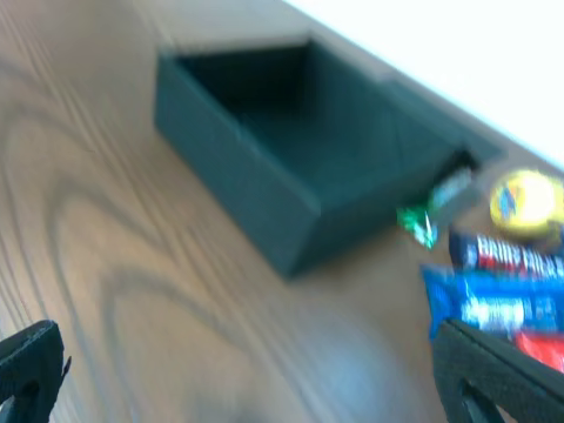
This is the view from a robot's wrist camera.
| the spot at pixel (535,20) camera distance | 519 millimetres |
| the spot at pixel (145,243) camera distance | 268 millimetres |
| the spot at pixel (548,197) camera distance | 365 millimetres |
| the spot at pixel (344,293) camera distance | 290 millimetres |
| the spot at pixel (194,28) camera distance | 539 millimetres |
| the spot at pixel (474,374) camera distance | 84 millimetres |
